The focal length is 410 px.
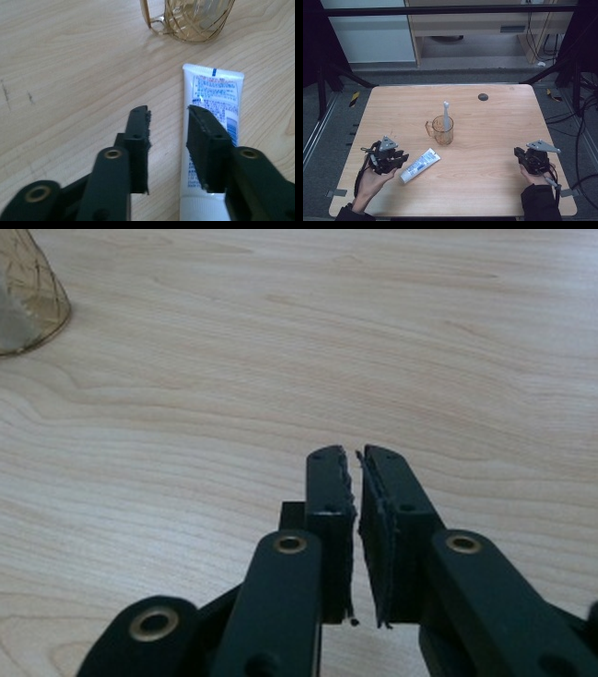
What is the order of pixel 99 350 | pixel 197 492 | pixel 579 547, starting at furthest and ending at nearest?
1. pixel 99 350
2. pixel 197 492
3. pixel 579 547

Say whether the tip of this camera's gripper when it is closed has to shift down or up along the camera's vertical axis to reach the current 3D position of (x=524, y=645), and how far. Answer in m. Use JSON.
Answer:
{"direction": "down", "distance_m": 0.017}

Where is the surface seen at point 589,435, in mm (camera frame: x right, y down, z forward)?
(135, -8, 182)

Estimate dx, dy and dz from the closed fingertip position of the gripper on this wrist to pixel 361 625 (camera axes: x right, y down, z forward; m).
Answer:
(0.009, 0.055, 0.032)

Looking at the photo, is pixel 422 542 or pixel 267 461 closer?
pixel 422 542

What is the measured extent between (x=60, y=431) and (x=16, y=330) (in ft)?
0.278

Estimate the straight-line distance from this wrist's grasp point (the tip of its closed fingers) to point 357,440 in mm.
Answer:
83

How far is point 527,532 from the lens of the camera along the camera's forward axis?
0.516ft

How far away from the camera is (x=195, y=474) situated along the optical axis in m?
0.191

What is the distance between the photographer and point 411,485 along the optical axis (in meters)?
0.086

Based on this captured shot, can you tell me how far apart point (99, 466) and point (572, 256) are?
0.324 m

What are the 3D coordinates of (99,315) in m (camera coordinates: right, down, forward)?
(-0.132, -0.092, 0.275)

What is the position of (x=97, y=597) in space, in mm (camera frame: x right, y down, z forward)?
(-78, 56, 161)

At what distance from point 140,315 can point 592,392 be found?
0.269m

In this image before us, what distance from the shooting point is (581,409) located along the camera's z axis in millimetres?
191

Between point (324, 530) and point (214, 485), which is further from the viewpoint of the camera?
point (214, 485)

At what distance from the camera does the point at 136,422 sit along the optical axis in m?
0.214

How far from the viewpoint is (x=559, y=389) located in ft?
0.656

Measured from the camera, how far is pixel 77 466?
20.0cm

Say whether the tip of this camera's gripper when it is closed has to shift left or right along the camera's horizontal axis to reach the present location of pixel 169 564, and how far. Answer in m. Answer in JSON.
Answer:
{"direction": "left", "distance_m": 0.066}

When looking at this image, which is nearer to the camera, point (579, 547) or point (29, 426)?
point (579, 547)

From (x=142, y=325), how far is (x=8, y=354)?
3.28 inches

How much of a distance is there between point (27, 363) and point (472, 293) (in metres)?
0.279

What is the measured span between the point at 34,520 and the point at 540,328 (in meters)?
0.280

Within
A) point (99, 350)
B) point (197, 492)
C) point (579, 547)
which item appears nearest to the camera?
point (579, 547)

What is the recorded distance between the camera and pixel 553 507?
0.162 metres

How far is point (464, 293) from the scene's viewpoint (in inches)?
9.99
